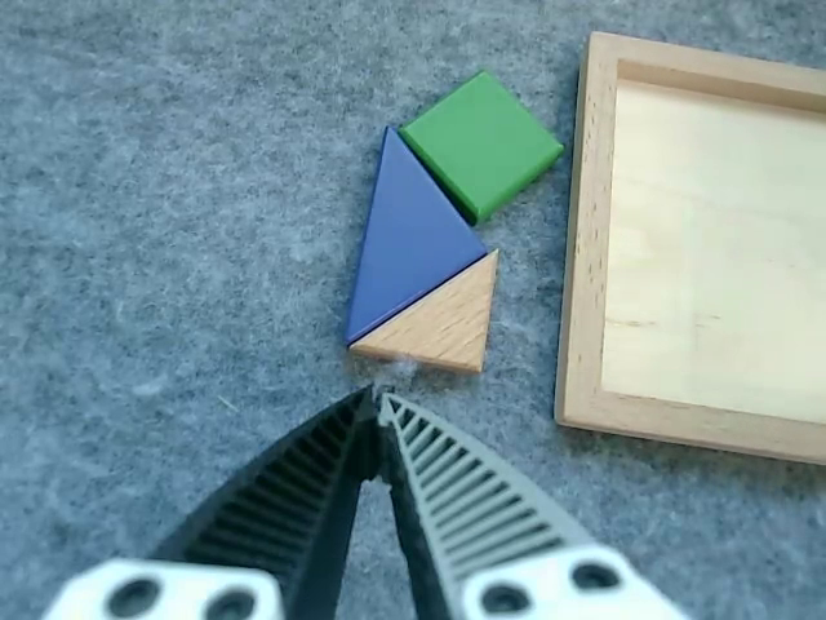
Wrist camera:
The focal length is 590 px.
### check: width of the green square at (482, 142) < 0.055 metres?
yep

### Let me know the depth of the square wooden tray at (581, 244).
That's 16.0 centimetres.

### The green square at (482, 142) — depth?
16.0 centimetres.

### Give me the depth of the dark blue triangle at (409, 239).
Approximately 15.2 centimetres.

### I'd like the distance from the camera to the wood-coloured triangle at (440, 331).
I'd say 14.5 centimetres.

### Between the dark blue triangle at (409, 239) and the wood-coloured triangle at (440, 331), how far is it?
I get 2.5 centimetres.

